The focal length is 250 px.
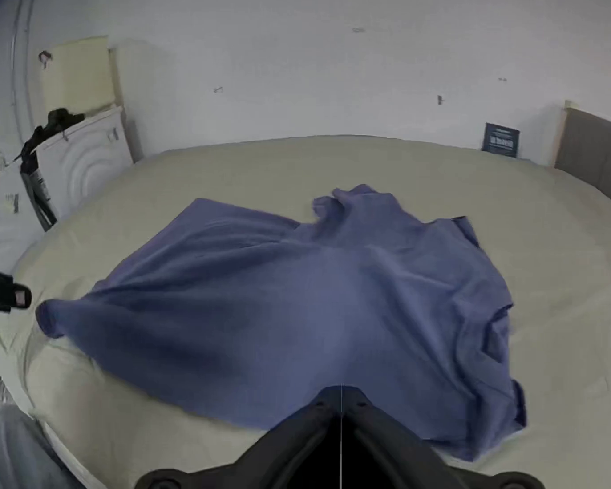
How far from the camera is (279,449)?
0.185ft

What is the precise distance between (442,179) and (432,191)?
0.099 meters

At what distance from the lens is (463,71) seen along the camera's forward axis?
0.731 meters

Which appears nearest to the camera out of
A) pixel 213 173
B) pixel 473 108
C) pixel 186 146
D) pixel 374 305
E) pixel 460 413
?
pixel 460 413

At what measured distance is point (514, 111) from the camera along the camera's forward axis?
0.733 metres

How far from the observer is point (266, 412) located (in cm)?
16.6

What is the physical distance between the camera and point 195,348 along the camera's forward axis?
211mm

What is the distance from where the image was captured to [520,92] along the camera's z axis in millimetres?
675

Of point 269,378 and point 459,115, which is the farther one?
point 459,115

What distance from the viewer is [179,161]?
3.012 ft

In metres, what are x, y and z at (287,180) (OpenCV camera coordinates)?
(-0.042, -0.140, 0.548)

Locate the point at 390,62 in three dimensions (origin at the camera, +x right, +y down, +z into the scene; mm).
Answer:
(298, -740, 810)

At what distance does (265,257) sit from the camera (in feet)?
0.954

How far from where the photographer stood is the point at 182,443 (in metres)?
0.152

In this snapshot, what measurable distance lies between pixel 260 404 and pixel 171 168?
90.7cm

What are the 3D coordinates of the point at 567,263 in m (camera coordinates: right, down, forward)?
(0.406, 0.014, 0.249)

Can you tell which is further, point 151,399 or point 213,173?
point 213,173

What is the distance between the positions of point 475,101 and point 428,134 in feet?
0.865

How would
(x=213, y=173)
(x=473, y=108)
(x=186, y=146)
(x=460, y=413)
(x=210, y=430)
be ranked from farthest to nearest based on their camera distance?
(x=186, y=146)
(x=473, y=108)
(x=213, y=173)
(x=210, y=430)
(x=460, y=413)

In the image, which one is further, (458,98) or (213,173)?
(458,98)

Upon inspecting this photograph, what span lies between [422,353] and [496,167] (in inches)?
28.79

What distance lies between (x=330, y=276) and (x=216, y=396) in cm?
15.8

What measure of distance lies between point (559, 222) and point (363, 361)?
517 mm
